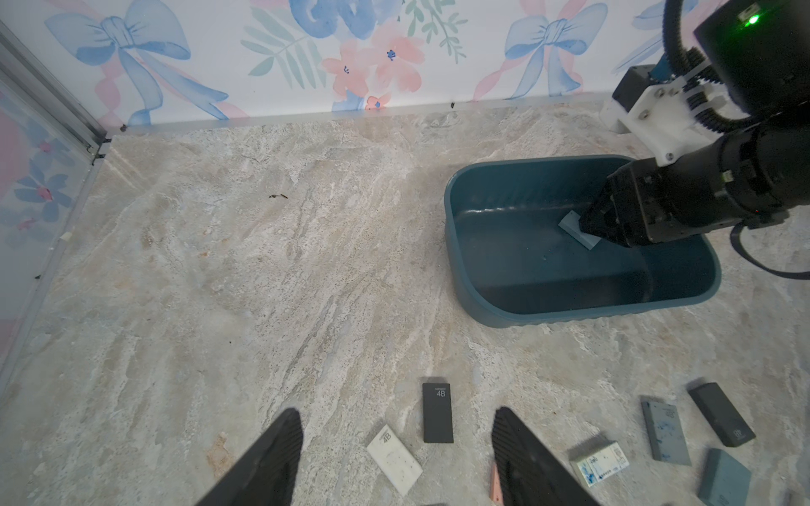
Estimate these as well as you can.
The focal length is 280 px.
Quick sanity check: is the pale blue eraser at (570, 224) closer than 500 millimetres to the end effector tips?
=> Yes
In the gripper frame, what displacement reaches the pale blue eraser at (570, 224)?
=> Right 203 millimetres, down 32 millimetres and forward 255 millimetres
